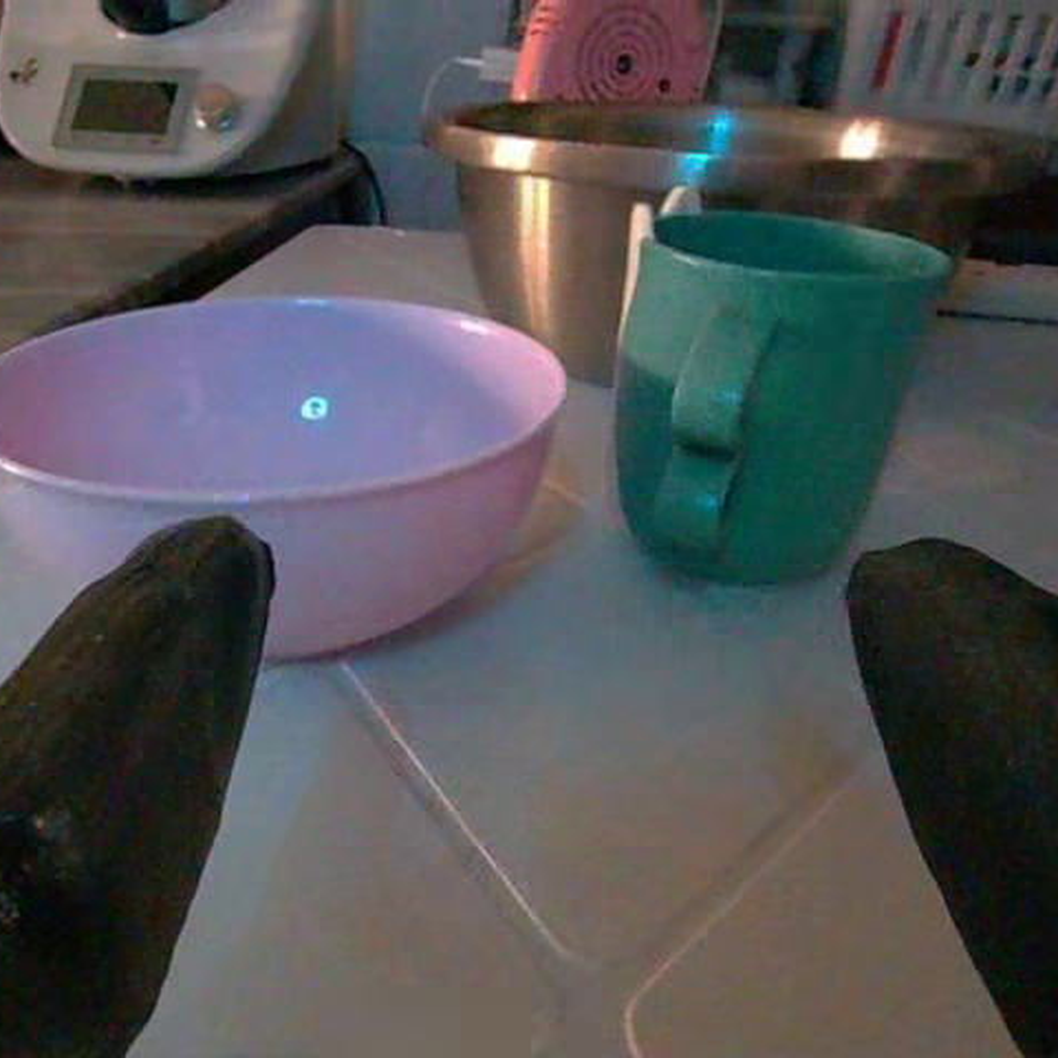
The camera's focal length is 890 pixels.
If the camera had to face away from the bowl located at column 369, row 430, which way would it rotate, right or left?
right
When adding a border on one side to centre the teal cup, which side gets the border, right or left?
right
